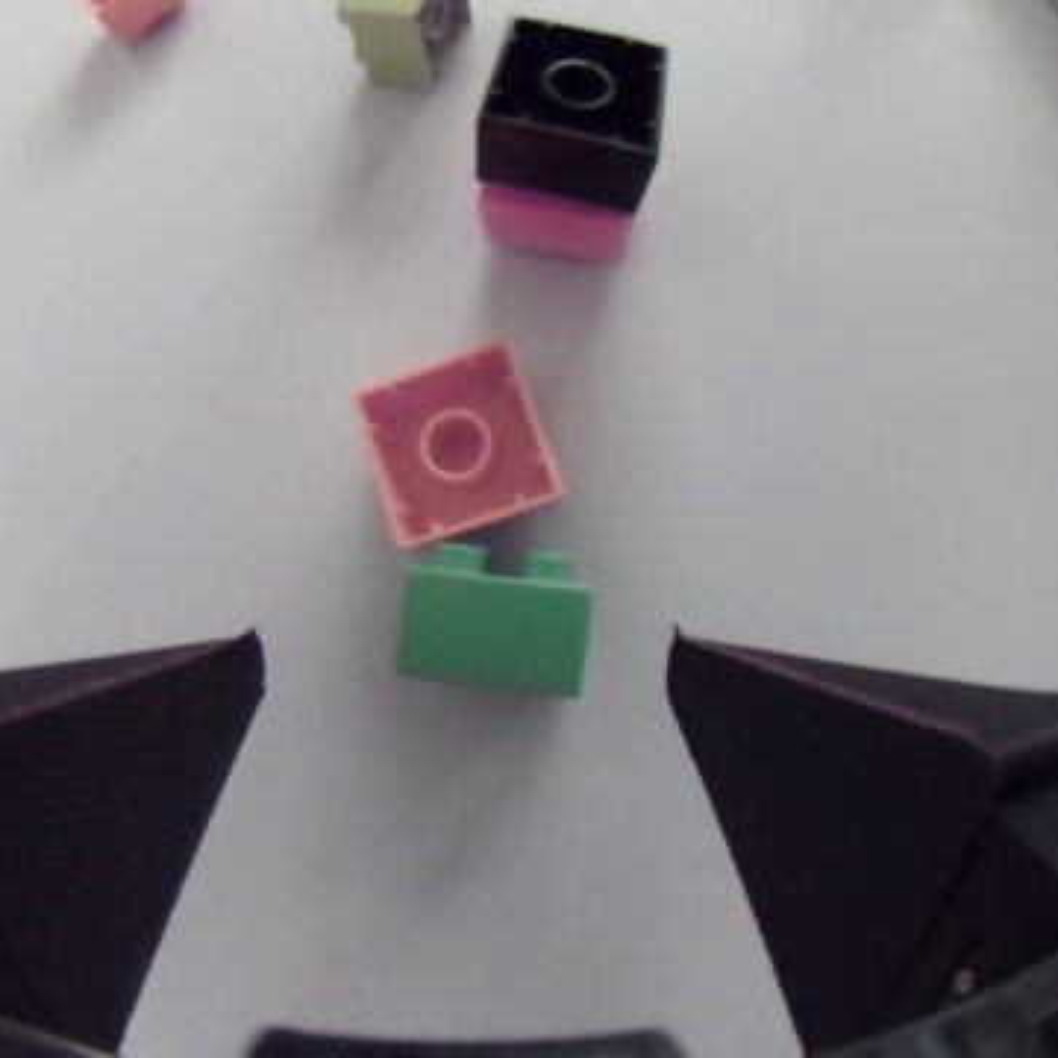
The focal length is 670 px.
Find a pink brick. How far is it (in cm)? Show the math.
Position in the image: (448, 421)
Opposite edges: (373, 473), (535, 419)
Apparent size = sqrt((535 - 373)^2 + (473 - 419)^2) = 171 px
Physical size ≈ 3.2 cm
Distance = focal length * physical size / apparent size = 670 * 3.2 / 171 = 12.5 cm
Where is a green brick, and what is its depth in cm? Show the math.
Position in the image: (495, 630)
Opposite edges: (402, 605), (589, 629)
Apparent size = sqrt((589 - 402)^2 + (629 - 605)^2) = 189 px
Physical size ≈ 3.0 cm
Distance = focal length * physical size / apparent size = 670 * 3.0 / 189 = 10.6 cm
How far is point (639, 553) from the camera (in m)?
0.137
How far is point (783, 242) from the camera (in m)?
0.141
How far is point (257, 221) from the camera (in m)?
0.158
